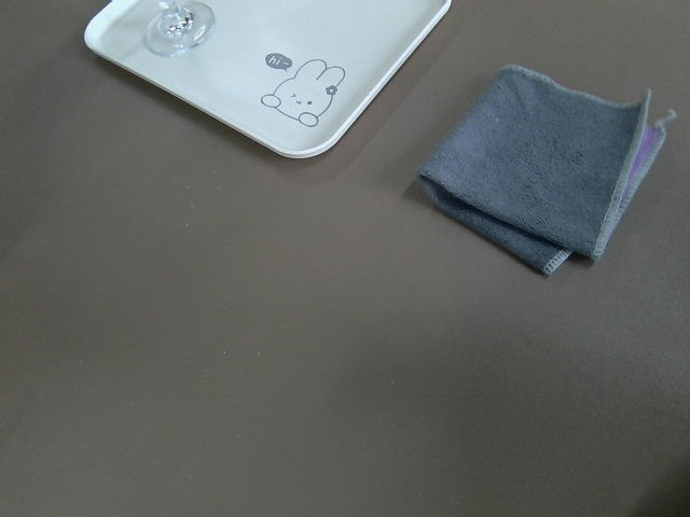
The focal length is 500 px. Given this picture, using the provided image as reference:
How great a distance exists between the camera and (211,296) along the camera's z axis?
0.348 meters

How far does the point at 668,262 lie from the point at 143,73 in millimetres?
438

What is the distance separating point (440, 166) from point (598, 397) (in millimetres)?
170

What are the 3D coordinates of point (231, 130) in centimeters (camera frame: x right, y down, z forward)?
(-9.5, -10.4, 41.3)

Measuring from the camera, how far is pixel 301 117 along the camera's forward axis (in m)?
0.404

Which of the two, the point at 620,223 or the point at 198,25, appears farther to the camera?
the point at 198,25

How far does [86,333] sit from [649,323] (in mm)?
366

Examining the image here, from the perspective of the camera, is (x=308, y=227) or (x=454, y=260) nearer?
(x=454, y=260)

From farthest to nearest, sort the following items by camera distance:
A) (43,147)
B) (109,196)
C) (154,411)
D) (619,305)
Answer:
(43,147), (109,196), (154,411), (619,305)

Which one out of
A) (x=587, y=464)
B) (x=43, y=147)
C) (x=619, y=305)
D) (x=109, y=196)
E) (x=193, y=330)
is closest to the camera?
(x=587, y=464)

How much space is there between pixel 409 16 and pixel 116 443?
1.313 ft

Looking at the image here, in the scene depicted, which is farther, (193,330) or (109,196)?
(109,196)

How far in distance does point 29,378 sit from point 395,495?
261 mm

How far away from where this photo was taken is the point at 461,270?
12.76 inches

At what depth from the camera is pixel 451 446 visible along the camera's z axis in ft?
0.918

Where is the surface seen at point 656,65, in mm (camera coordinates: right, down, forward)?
(229, -142, 367)

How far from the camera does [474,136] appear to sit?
0.351m

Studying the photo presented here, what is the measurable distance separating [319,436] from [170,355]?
0.380 ft

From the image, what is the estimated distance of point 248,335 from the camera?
330 mm

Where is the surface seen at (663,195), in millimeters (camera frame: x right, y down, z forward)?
(206, -40, 322)

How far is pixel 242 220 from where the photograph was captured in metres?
0.372

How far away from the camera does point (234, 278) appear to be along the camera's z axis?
0.351 metres

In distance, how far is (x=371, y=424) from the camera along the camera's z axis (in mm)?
292
